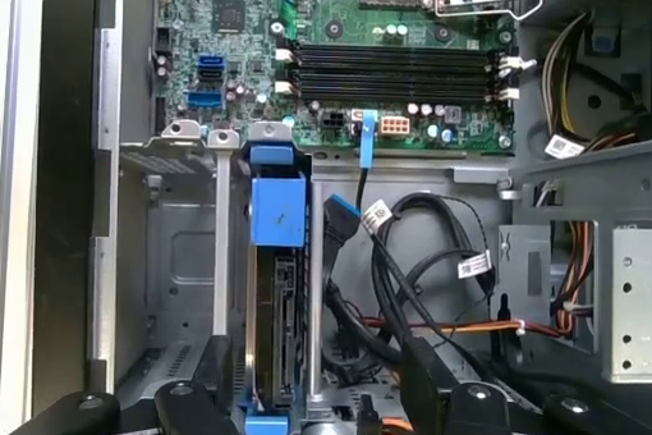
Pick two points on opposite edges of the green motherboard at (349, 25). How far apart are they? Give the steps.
Real size ~ 24.1 cm
Edges: (157, 25), (512, 25)
Size in pixels = 512 - 157 = 355 px
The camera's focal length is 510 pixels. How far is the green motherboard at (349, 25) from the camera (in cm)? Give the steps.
Depth = focal length * real size / size in pixels = 510 * 24.1 / 355 = 34.6 cm
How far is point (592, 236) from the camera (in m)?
0.326
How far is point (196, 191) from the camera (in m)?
0.350
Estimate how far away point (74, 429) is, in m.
0.092
